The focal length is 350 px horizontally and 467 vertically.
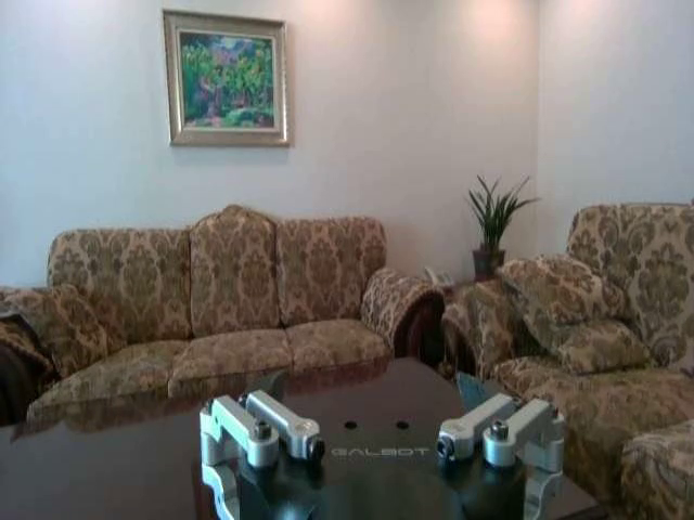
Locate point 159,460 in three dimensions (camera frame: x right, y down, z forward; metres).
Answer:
(-0.503, 0.388, 0.930)

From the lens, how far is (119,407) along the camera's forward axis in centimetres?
121.2

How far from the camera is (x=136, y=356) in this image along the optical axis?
1.785 m

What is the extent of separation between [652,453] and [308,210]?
2.158 m

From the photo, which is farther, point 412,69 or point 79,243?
point 412,69

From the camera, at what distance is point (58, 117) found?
220.8 centimetres

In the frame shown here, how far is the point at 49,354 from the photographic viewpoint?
1587mm

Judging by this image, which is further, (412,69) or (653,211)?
(412,69)

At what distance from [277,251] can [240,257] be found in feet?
0.771

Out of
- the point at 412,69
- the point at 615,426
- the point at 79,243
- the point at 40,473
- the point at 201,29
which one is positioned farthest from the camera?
the point at 412,69

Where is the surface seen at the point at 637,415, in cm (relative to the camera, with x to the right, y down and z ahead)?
(94.8, 37.0, 115.4)

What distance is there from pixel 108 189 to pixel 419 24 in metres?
2.441

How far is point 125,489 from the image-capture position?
32.83 inches

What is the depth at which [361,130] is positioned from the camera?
2.734 m

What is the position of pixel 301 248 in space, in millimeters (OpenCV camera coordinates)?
(-317, -88, 2343)

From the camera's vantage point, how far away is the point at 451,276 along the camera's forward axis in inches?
118.61

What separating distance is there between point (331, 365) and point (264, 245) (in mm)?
872

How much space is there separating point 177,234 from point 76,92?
3.082ft

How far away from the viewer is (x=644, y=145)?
7.580 feet

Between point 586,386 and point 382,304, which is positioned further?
point 382,304

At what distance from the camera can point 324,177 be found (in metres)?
2.682

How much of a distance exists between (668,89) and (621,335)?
1.507m

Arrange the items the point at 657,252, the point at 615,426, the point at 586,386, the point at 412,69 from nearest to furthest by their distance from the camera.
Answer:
the point at 615,426, the point at 586,386, the point at 657,252, the point at 412,69
